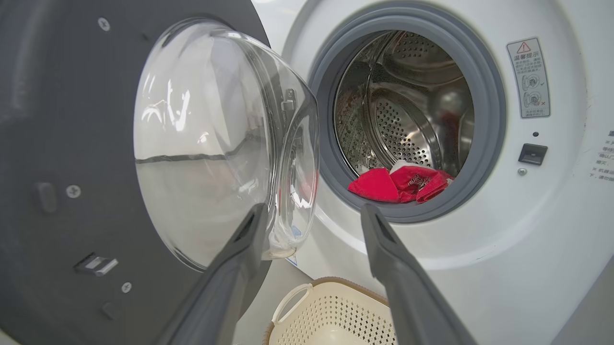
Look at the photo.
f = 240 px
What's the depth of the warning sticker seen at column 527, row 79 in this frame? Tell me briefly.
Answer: Roughly 23.3 cm from the viewpoint.
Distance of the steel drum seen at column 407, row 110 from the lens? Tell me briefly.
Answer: 68.9 cm from the camera.
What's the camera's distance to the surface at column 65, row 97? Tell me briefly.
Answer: Maybe 12.6 cm.
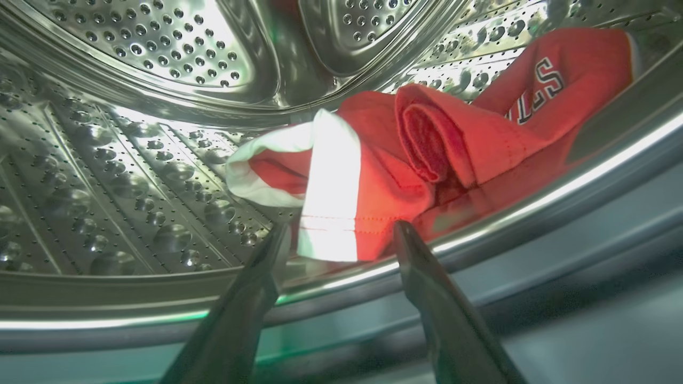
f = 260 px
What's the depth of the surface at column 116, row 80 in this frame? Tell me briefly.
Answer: Roughly 26.5 cm from the viewpoint.
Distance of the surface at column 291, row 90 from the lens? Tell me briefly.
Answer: 32.1 cm from the camera.
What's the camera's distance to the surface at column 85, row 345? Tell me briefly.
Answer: Maybe 9.1 cm.
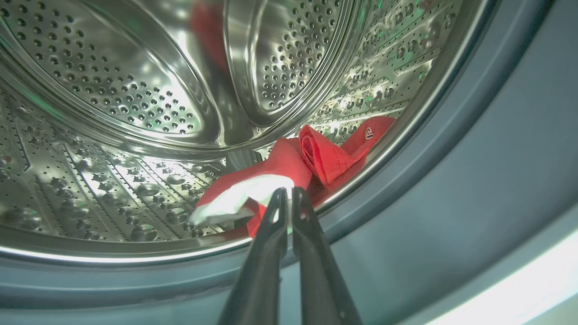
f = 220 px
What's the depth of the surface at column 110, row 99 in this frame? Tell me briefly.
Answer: Roughly 31.9 cm from the viewpoint.
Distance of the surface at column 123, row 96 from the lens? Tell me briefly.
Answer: 32.0 cm from the camera.
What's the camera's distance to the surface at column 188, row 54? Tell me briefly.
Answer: Maybe 31.0 cm.
